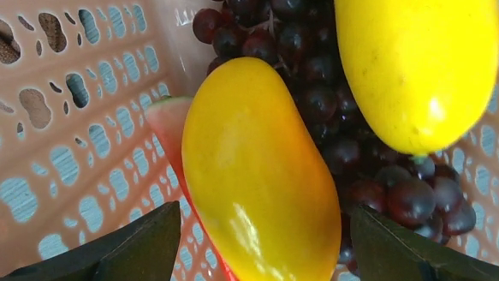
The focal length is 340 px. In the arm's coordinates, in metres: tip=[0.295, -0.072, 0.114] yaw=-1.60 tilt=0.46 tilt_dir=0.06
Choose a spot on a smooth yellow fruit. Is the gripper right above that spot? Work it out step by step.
Smooth yellow fruit: at (419, 22)
Where the gripper would land: (264, 208)
Gap right in the image ≈ 0.054 m
Gap up in the image ≈ 0.076 m
Image right, in the arm's axes = (cos(yaw), sin(yaw)) = (cos(-1.60), sin(-1.60)) = (-0.029, -1.000)
Image up, in the arm's axes = (-sin(yaw), cos(yaw)) = (1.000, -0.029)
Move = gap right · image right + gap up · image up = 0.054 · (-0.029, -1.000) + 0.076 · (1.000, -0.029) = (0.074, -0.056) m
Goal = tip + move = (0.295, -0.072) + (0.074, -0.056) = (0.369, -0.128) m
Distance to move = √(0.074² + (-0.056)²) = 0.093 m
Lined up (within 0.02 m)? 0.093 ≥ 0.02, so no
